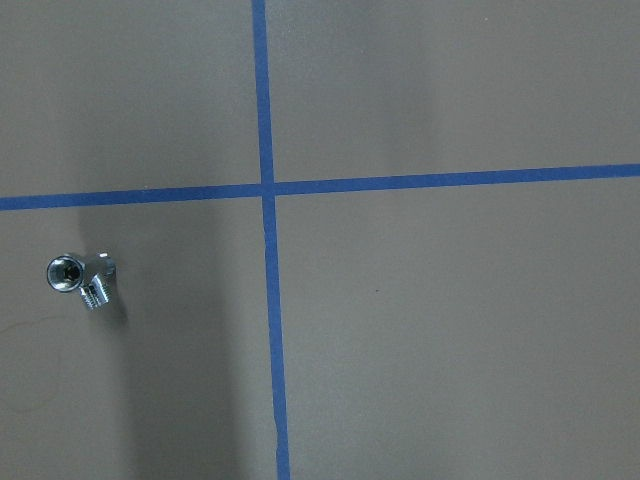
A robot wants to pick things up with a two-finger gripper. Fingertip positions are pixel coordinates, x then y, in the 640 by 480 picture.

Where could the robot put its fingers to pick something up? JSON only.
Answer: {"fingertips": [[72, 327], [100, 229]]}

